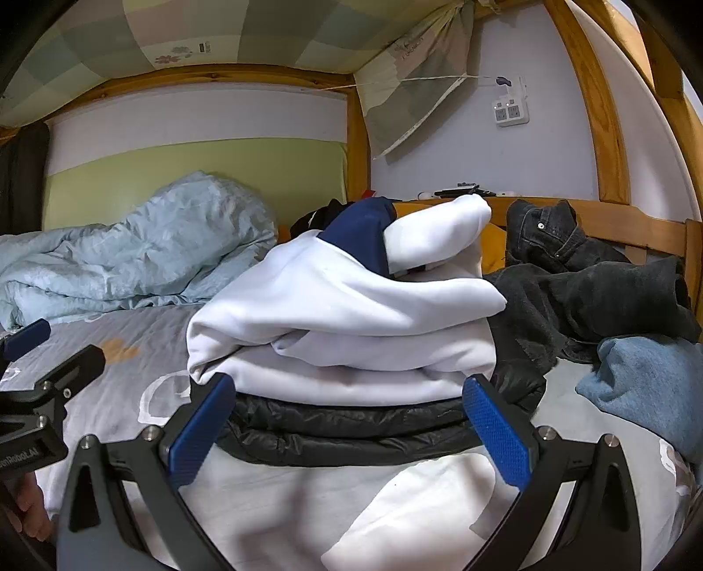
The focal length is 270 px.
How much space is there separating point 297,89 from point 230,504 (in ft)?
4.33

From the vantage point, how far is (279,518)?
4.28 inches

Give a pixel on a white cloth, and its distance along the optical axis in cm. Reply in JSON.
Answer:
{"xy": [396, 510], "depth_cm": 11.2}

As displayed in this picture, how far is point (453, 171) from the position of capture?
71.9 cm

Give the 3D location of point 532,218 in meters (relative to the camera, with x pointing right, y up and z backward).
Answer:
(0.289, 0.126, -0.343)

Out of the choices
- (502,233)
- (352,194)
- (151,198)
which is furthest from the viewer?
(352,194)

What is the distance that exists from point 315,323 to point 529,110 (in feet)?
2.42

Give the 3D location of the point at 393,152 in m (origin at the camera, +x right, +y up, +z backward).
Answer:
(0.174, 0.576, -0.951)

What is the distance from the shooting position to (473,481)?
121 mm

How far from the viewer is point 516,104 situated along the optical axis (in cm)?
45.8

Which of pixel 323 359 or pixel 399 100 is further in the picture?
pixel 399 100

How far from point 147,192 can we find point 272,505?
3.612ft

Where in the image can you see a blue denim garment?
(642, 382)

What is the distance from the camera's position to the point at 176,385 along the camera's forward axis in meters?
0.25

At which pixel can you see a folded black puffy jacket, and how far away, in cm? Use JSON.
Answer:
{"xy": [352, 426], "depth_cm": 14.5}

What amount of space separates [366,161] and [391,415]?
1.19m

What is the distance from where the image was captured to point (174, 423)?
66 mm

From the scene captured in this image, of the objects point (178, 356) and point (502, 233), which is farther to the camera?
point (502, 233)

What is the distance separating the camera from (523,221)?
1.150ft

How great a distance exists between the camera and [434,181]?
797 mm
